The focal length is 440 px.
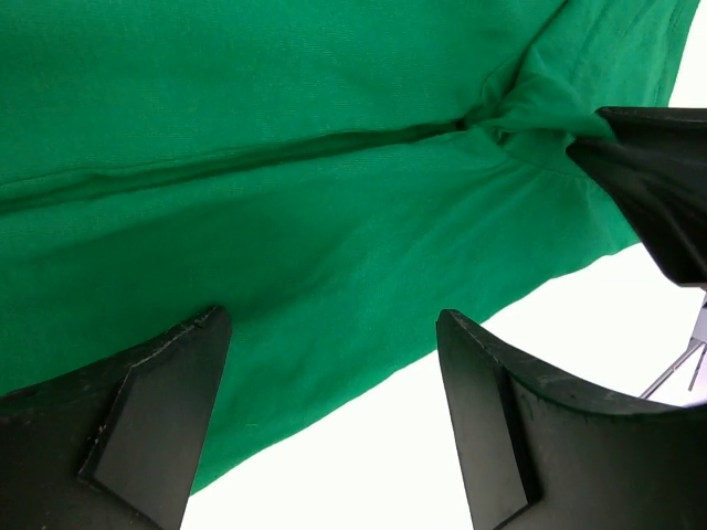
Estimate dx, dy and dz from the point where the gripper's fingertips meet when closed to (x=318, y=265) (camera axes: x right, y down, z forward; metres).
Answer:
(-0.005, -0.018, 0.015)

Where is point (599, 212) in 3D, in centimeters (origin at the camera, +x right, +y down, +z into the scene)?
(14.8, -3.3, 25.1)

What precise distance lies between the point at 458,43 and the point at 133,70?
0.118 meters

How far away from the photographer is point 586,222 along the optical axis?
24.9 cm

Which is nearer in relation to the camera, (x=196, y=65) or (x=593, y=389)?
(x=593, y=389)

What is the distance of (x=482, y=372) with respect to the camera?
98mm

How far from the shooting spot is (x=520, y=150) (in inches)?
7.33

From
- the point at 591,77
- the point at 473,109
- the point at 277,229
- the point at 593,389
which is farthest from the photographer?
the point at 591,77

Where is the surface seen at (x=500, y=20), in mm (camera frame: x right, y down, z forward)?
(62, -99, 171)

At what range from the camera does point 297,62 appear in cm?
13.1

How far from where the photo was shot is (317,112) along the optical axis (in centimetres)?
14.1

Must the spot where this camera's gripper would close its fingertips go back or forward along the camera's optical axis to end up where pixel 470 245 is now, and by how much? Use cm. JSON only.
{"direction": "forward", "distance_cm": 6.4}

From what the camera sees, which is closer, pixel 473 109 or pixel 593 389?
pixel 593 389

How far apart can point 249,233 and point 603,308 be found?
0.336m

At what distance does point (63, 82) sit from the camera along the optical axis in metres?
0.099

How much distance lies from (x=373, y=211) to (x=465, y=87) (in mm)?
63

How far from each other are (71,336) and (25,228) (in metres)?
0.033

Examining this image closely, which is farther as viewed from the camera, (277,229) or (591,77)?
(591,77)

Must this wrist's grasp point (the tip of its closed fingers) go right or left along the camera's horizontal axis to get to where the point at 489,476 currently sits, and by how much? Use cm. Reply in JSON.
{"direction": "right", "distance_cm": 3.7}

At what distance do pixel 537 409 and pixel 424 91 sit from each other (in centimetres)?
13.0

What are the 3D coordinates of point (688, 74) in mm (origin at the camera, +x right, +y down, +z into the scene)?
(249, -141, 312)

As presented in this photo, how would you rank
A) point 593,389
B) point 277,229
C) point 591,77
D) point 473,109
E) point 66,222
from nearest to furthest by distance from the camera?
point 593,389, point 66,222, point 277,229, point 473,109, point 591,77

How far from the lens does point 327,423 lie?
0.665 ft

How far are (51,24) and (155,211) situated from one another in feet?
0.157

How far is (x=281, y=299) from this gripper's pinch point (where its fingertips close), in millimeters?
21

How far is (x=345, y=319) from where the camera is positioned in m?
0.181

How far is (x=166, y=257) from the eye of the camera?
5.08 inches
